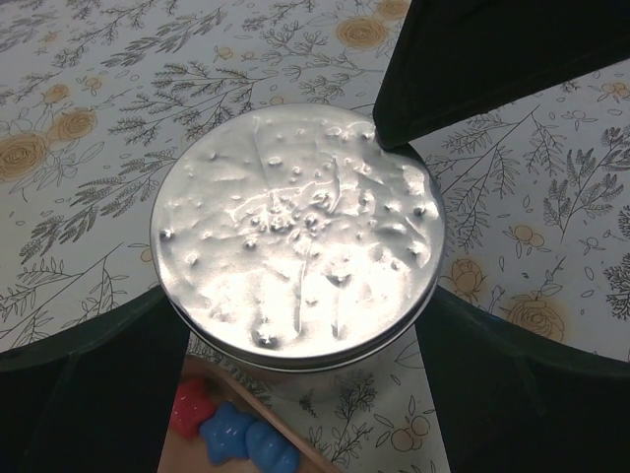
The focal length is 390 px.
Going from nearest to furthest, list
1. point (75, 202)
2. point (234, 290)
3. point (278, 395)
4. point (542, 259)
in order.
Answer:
point (234, 290) < point (278, 395) < point (542, 259) < point (75, 202)

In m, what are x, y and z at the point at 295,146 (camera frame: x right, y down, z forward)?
(-0.004, -0.029, 0.119)

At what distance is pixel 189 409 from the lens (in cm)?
16.6

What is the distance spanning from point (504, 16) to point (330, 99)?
0.193 m

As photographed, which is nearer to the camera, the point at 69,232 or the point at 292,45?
the point at 69,232

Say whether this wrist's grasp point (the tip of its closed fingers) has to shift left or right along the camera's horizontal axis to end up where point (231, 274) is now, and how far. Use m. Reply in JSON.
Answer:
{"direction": "left", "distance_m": 0.018}

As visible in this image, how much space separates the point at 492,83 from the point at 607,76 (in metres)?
0.259

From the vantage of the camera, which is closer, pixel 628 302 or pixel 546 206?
pixel 628 302

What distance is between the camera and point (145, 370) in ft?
0.340

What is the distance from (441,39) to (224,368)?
0.162m

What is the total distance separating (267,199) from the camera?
0.111 m

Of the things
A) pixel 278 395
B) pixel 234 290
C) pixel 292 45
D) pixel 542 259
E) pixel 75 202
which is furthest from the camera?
pixel 292 45

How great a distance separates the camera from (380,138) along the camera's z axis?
0.118m

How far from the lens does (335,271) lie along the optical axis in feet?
0.327

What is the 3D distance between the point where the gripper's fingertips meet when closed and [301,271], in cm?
5.0

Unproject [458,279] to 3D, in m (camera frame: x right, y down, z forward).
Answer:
(0.079, 0.021, 0.203)

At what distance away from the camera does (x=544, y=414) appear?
6.6 centimetres

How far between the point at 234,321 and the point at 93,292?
14.8cm

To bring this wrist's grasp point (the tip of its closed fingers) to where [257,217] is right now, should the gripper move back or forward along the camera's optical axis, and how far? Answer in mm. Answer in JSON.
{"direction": "back", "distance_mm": 41}

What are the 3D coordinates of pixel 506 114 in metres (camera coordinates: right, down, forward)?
(0.133, -0.083, 0.255)

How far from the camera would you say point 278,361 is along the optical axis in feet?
0.300

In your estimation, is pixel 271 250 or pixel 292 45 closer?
pixel 271 250

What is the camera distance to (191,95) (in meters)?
0.273

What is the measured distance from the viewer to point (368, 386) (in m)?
0.180

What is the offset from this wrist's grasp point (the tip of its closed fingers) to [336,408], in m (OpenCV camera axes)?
(0.015, 0.059, 0.026)

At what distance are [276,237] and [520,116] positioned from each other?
0.226 m

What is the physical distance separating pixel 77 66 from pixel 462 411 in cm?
34.0
